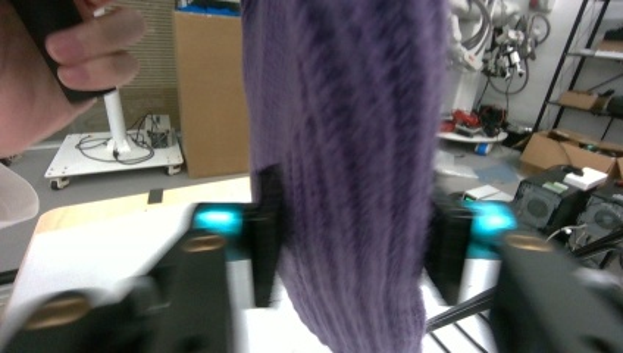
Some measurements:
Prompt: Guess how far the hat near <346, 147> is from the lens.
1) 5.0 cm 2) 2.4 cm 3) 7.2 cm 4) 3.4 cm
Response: 3) 7.2 cm

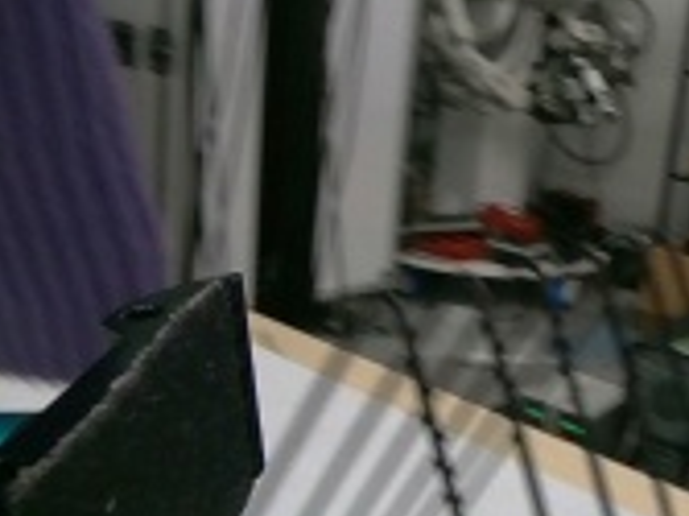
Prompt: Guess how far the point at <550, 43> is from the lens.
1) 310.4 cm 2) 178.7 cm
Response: 1) 310.4 cm

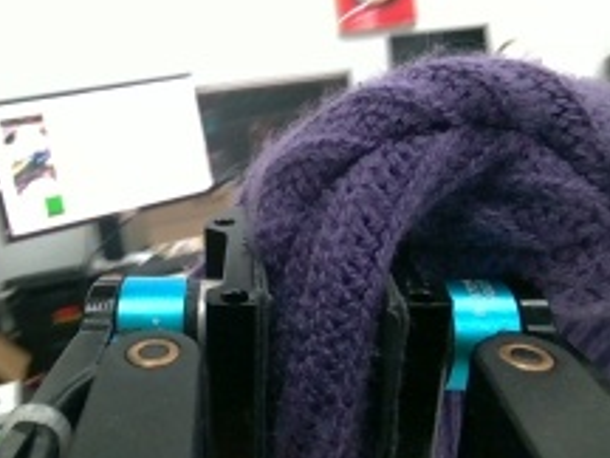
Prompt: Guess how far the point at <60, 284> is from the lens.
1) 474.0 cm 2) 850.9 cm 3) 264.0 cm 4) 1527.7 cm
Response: 3) 264.0 cm

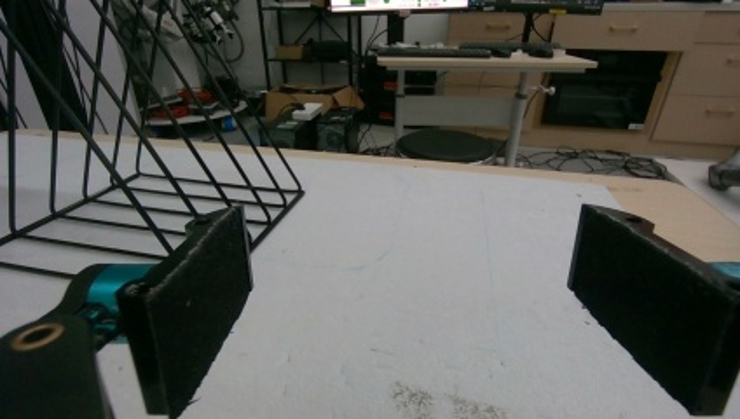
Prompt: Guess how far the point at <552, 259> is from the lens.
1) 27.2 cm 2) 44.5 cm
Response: 1) 27.2 cm

